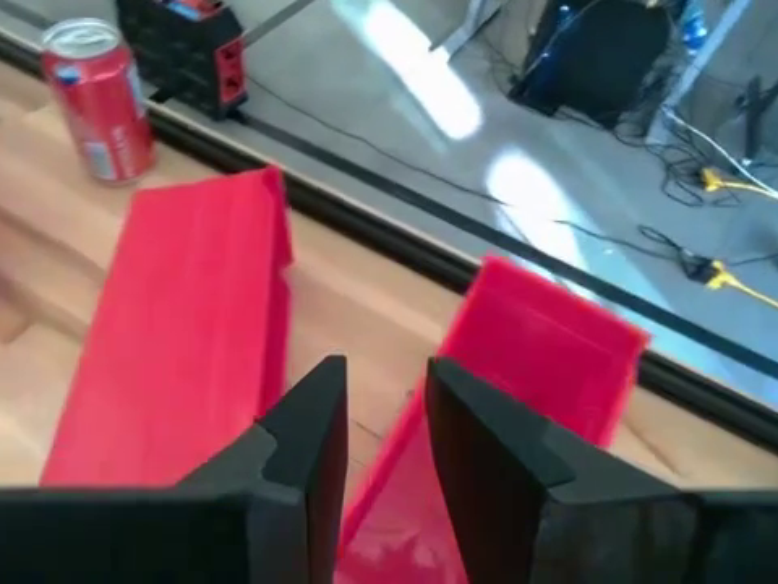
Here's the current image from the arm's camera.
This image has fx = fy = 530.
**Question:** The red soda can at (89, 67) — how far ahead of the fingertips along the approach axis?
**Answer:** 0.322 m

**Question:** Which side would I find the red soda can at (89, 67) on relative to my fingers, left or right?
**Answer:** left

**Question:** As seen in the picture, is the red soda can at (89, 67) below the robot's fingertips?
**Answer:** no

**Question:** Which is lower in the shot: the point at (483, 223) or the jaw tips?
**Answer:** the jaw tips

